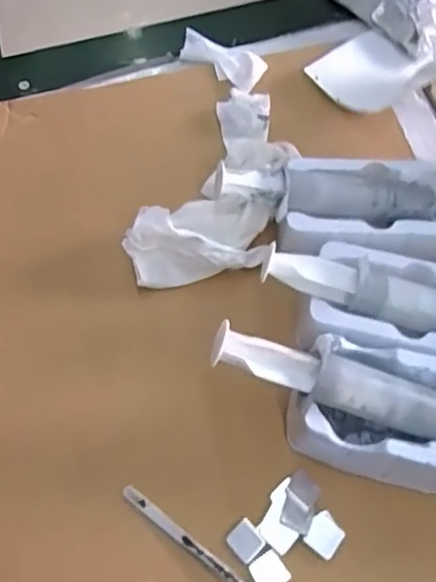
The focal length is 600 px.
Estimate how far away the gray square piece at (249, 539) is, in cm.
38.6
